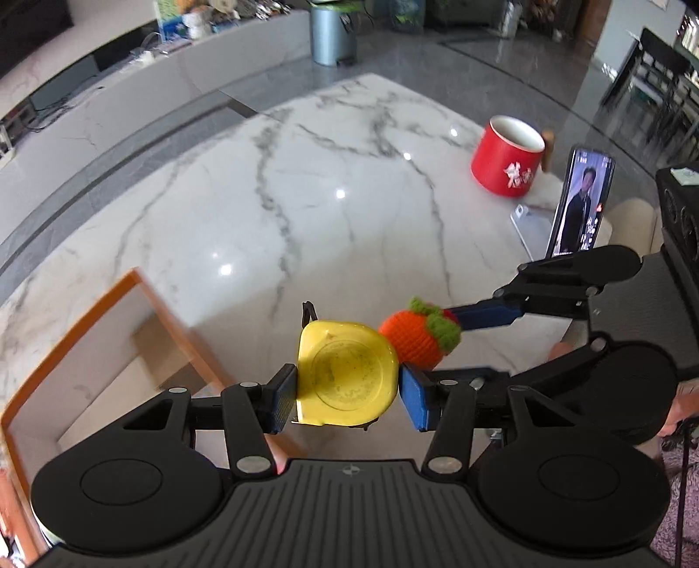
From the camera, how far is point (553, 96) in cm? 154 cm from the camera.
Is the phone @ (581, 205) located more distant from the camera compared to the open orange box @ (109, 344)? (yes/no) yes
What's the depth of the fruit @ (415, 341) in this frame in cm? Estimated at 19 cm.
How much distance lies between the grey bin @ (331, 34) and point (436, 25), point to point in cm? Just about 134 cm.
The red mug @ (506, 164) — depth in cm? Looks like 36 cm.
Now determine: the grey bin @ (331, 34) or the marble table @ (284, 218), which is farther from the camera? The grey bin is farther.
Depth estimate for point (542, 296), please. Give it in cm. 17 cm.
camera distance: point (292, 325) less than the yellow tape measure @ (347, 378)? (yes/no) no
